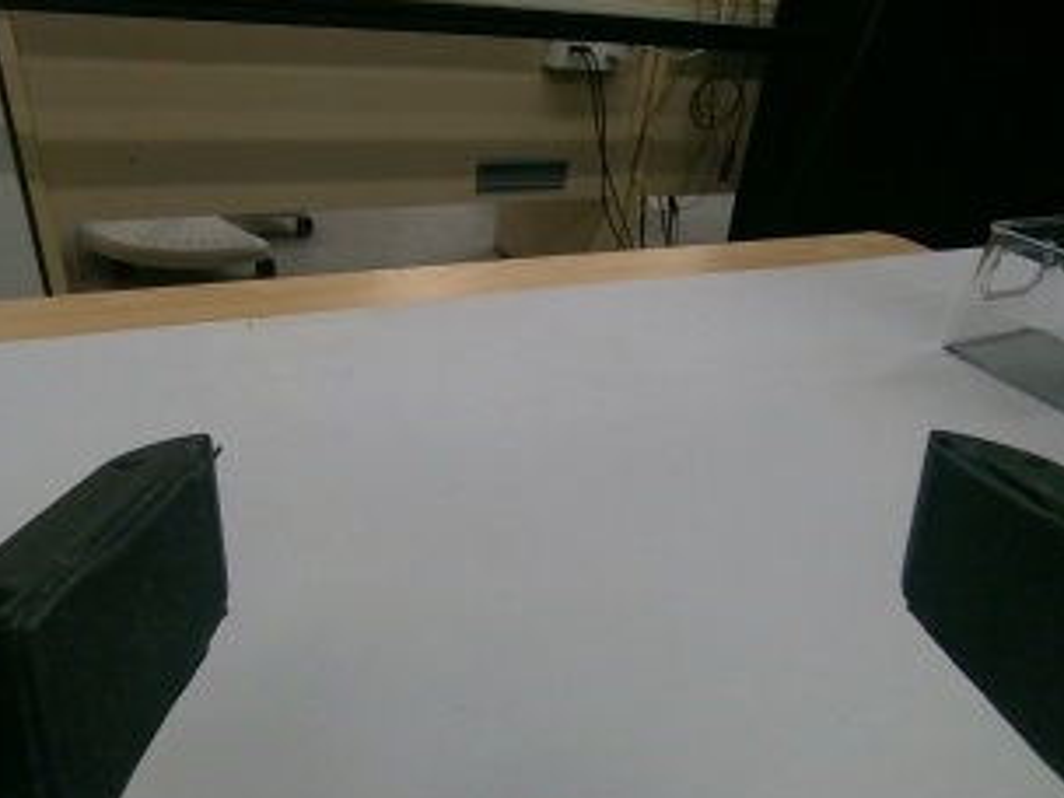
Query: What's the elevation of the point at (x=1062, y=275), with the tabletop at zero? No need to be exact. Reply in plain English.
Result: It's 0.06 m up.
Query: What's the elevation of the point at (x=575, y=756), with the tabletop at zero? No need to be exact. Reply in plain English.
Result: It's 0.00 m up.
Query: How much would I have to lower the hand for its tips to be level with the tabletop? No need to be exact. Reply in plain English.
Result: The drop is 0.11 m.
